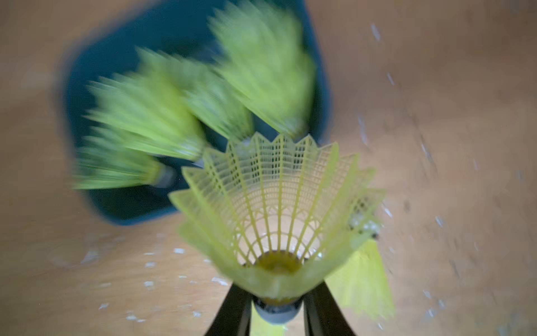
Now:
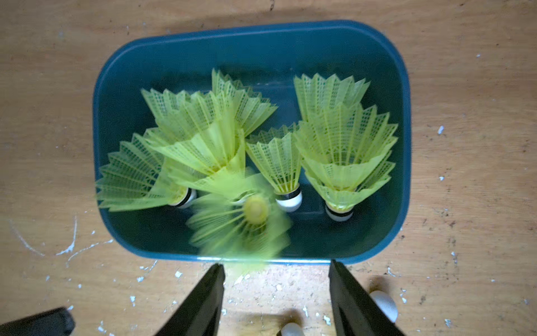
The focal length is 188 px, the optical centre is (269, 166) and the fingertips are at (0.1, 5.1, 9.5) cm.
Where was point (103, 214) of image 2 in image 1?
[92, 199]
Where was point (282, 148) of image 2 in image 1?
[214, 95]
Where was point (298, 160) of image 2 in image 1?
[238, 101]
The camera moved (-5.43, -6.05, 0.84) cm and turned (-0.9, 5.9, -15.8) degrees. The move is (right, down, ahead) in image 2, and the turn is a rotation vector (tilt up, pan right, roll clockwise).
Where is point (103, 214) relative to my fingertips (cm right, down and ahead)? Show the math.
Match in image 1: (92, 199)
Lens distortion: small
Corrected for the turn = (92, 199) rotated by (0.9, -5.9, 15.8) degrees = (49, 142)
Disparity in y = 142 - 214 = -72 px
Pixels from centre = 142 - 166 = -24 px
Depth = (focal length * move down - pixels from centre * move ahead) / disparity = (188 * (-6.05) - (-24) * 0.84) / (-72) = (-1137.4 - (-20.16)) / (-72) = -1117.24 / (-72) = 15.5 cm
Right of the camera: about -13.8 cm
Down from the camera: about 3.7 cm
Offset = (right, down, depth) - fingertips = (-13.8, 3.7, 15.5) - (0.1, 5.1, 9.5) = (-13.9, -1.4, 6.0) cm
Between the fingers? no
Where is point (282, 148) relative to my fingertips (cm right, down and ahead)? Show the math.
Match in image 1: (214, 95)
Lens distortion: small
Corrected for the turn = (214, 95) rotated by (0.9, -5.9, 15.8) degrees = (215, 74)
Disparity in y = 74 - 148 = -74 px
Pixels from centre = 74 - 166 = -92 px
Depth = (focal length * move down - pixels from centre * move ahead) / disparity = (188 * (-6.05) - (-92) * 0.84) / (-74) = (-1137.4 - (-77.28)) / (-74) = -1060.12 / (-74) = 14.3 cm
Right of the camera = (x - centre x) * depth / focal length = (282 - 269) * 14.3 / 188 = 1.0 cm
Down from the camera = (y - centre y) * depth / focal length = (148 - 166) * 14.3 / 188 = -1.4 cm
Offset = (right, down, depth) - fingertips = (1.0, -1.4, 14.3) - (0.1, 5.1, 9.5) = (0.9, -6.5, 4.8) cm
Between the fingers? no
